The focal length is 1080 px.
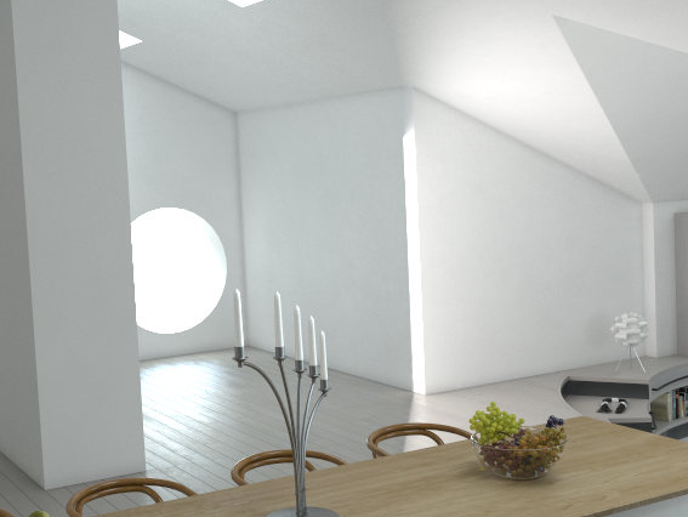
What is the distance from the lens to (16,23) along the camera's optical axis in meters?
6.62

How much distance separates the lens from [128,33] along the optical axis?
32.8 ft

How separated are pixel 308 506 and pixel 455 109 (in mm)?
5923

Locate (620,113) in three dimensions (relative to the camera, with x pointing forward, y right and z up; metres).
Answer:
(8.38, 2.10, 1.11)

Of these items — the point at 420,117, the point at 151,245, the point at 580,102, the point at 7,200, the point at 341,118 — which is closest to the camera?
the point at 7,200

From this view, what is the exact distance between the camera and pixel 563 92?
26.6ft

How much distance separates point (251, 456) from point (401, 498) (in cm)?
108

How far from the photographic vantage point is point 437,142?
9203 millimetres

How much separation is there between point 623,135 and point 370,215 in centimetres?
229

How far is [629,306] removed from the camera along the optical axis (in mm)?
10484

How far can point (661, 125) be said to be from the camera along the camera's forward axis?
8846 millimetres

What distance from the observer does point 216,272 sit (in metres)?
12.1

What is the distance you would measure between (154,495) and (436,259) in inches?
200

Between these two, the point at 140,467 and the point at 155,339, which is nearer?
the point at 140,467

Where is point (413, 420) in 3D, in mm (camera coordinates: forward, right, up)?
(8399, 530, -1252)

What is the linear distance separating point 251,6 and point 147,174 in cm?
357

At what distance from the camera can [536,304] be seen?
988cm

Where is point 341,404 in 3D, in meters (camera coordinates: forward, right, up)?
(9.02, -0.02, -1.22)

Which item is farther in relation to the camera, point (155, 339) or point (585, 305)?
point (155, 339)

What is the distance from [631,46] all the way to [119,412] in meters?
4.26

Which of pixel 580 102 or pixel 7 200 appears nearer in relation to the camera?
pixel 7 200

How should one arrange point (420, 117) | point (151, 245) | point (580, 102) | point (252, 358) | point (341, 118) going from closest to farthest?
point (580, 102) < point (420, 117) < point (341, 118) < point (252, 358) < point (151, 245)

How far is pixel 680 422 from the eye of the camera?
10.2 metres
